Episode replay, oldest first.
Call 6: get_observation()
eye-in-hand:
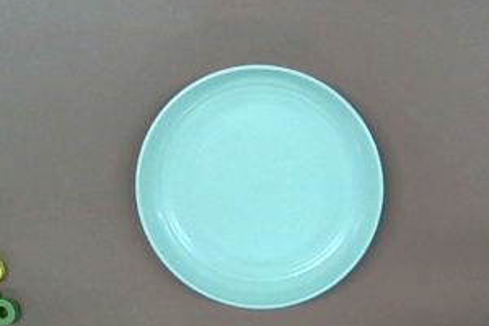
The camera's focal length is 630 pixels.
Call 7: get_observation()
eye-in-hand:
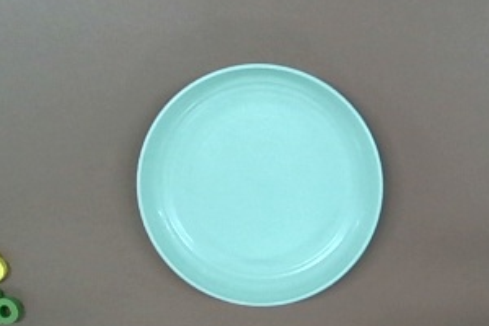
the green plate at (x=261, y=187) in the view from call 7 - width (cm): 20.0
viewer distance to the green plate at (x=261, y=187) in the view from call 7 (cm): 52.8
